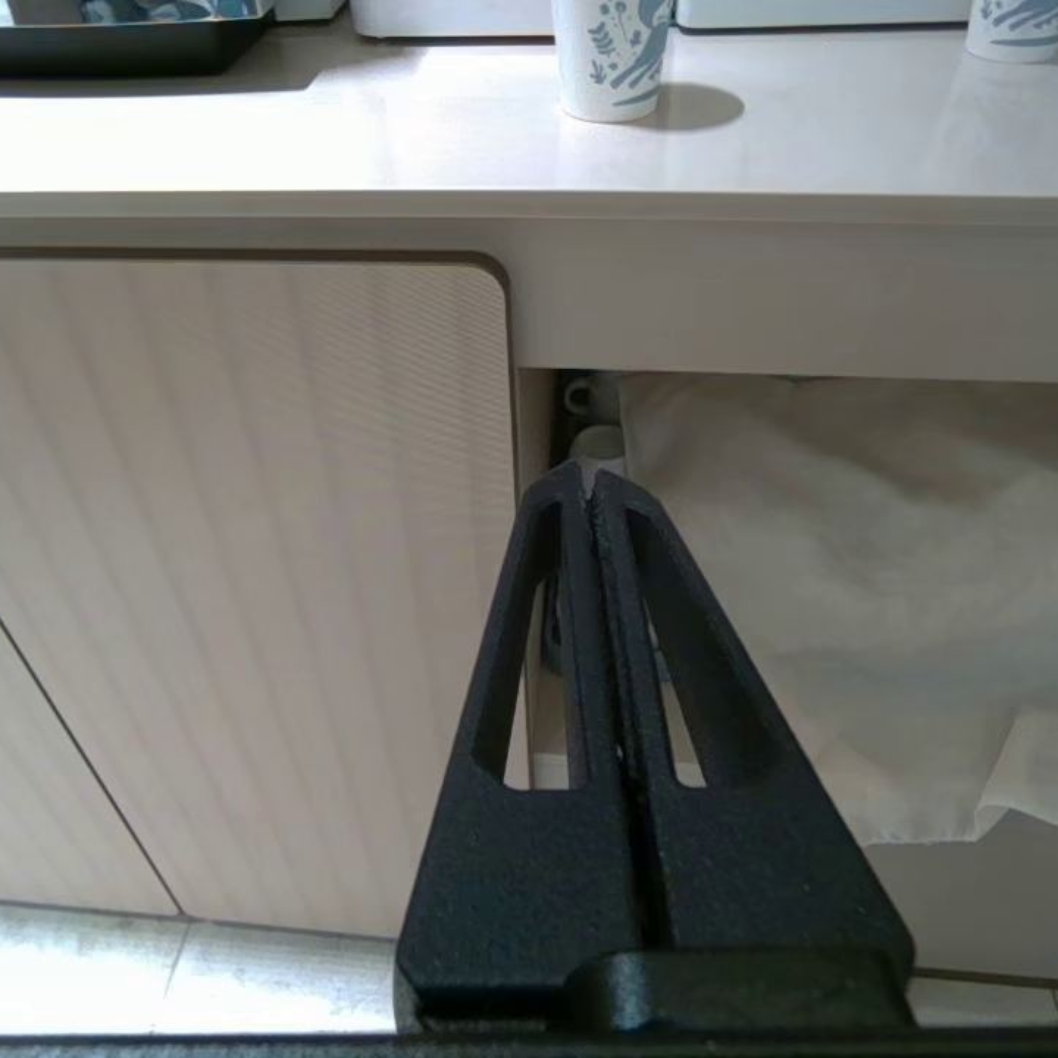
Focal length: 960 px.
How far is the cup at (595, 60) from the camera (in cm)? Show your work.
Actual size ≈ 5.5 cm
Edge pixels: (557, 60), (661, 60)
Apparent size = 661 - 557 = 104 px
Depth = focal length × actual size / apparent size = 960 × 5.5 / 104 = 50.8 cm
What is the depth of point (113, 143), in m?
0.532
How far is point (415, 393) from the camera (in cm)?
54.4
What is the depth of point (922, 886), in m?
0.893
